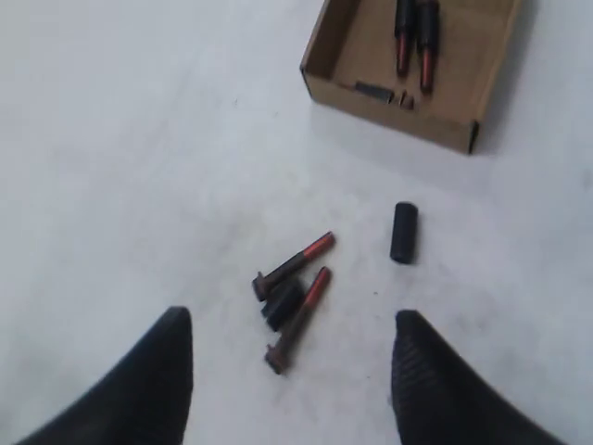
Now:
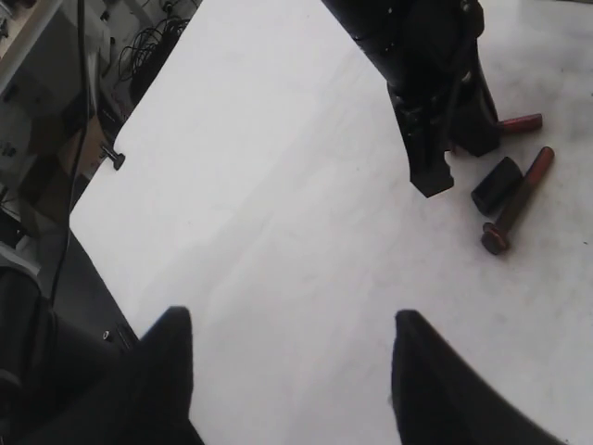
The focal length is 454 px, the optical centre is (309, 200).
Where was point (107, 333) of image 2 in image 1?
out of view
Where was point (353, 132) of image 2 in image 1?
[148, 231]
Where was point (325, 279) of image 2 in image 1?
hidden
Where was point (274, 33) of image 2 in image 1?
[44, 92]
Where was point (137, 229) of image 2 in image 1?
out of view
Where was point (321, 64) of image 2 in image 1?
[104, 141]
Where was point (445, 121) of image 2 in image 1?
moved
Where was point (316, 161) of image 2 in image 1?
[109, 268]
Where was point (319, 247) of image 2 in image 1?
hidden
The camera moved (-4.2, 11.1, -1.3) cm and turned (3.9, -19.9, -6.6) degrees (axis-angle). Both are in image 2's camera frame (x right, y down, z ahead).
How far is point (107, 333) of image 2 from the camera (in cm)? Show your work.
Match in image 1: out of view, so can't triangulate
Depth ~ 45.0 cm
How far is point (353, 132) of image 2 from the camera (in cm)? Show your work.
Match in image 1: (148, 231)
Lens distortion: small
With the camera's turn undone = (148, 231) rotated by (-3.9, 19.9, 6.6) degrees = (307, 251)
Parallax in y = 251 - 132 = 119 px
Pixels from centre = 251 - 200 = 51 px
Depth = (focal length * move down - pixels from centre * move ahead) / parallax = (454 * 11.1 - 51 * (-1.3)) / 119 = (5039.4 - (-66.3)) / 119 = 5105.7 / 119 = 42.9 cm
